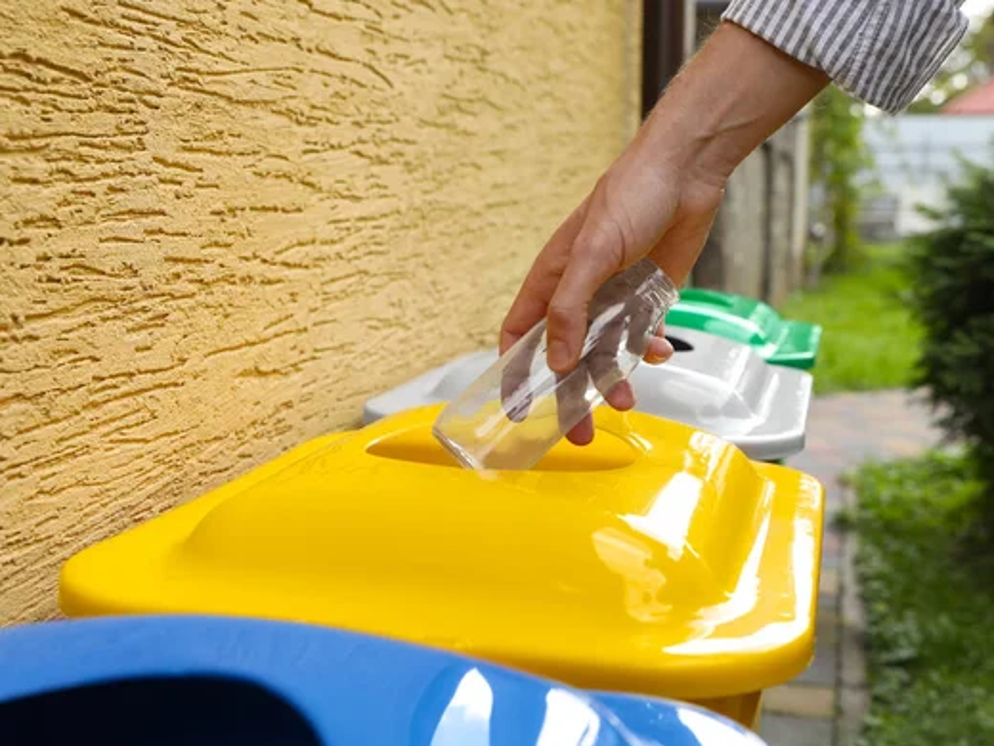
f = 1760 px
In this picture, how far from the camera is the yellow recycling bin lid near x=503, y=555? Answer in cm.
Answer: Maybe 99.6 centimeters.
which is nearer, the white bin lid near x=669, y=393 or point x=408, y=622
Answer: Going with point x=408, y=622.
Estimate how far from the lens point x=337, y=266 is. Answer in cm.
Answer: About 141.2 centimeters.
